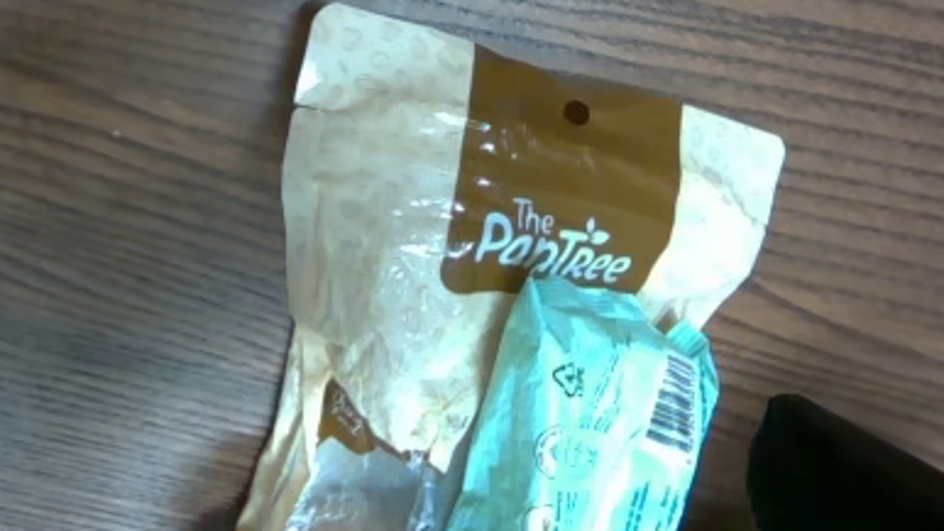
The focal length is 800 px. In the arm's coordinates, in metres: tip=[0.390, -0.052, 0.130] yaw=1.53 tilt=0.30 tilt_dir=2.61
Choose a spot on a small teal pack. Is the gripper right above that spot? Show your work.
Small teal pack: pixel (590, 431)
Where the gripper would land: (296, 202)
Gap right in the picture: about 0.073 m
Gap up in the picture: about -0.056 m
Picture right, in the arm's axes = (cos(yaw), sin(yaw)) = (cos(1.53), sin(1.53)) = (0.041, 0.999)
Picture up, in the arm's axes = (-sin(yaw), cos(yaw)) = (-0.999, 0.041)
Move = gap right * picture right + gap up * picture up = 0.073 * (0.041, 0.999) + (-0.056) * (-0.999, 0.041) = (0.059, 0.071) m
New position = tip + move = (0.390, -0.052) + (0.059, 0.071) = (0.449, 0.019) m
Distance to move = sqrt(0.059^2 + 0.071^2) = 0.092 m
Lined up (within 0.02 m)? 0.092 >= 0.02, so no
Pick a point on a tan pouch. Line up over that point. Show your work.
Tan pouch: pixel (487, 170)
Where the gripper would land: (296, 202)
Gap right in the picture: about 0.049 m
Gap up in the picture: about 0.008 m
Picture right, in the arm's axes = (cos(yaw), sin(yaw)) = (cos(1.53), sin(1.53)) = (0.041, 0.999)
Picture up, in the arm's axes = (-sin(yaw), cos(yaw)) = (-0.999, 0.041)
Move = gap right * picture right + gap up * picture up = 0.049 * (0.041, 0.999) + 0.008 * (-0.999, 0.041) = (-0.006, 0.049) m
New position = tip + move = (0.390, -0.052) + (-0.006, 0.049) = (0.384, -0.003) m
Distance to move = sqrt((-0.006)^2 + 0.049^2) = 0.049 m
Lined up before moving (within 0.02 m)? 0.049 >= 0.02, so no
